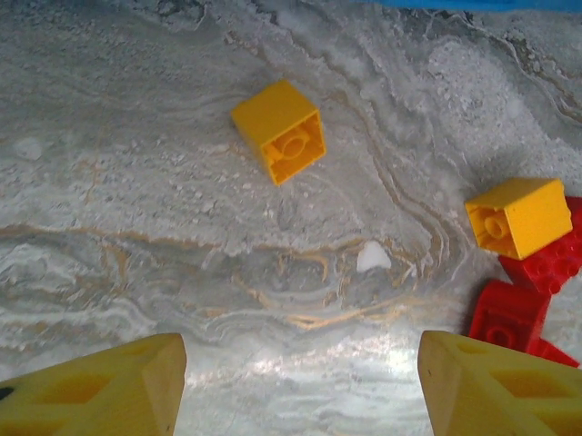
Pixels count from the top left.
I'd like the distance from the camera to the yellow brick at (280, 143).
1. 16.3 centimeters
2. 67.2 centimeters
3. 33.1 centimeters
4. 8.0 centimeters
1.
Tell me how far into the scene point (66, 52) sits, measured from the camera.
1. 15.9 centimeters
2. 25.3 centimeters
1.
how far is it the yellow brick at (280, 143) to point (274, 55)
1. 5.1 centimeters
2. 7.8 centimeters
1.
